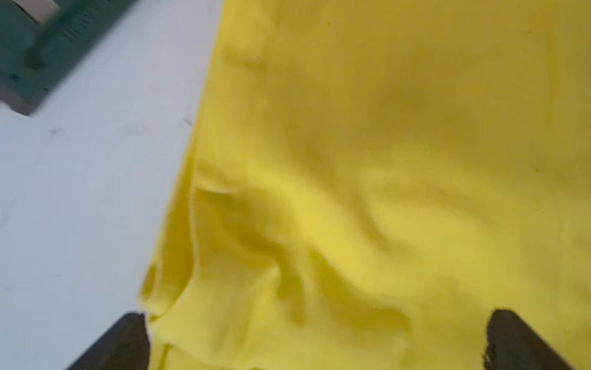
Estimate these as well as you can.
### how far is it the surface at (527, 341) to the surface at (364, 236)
Around 12.4 centimetres

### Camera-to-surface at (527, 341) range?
Around 9.1 centimetres

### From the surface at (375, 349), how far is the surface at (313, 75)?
Around 13.3 centimetres

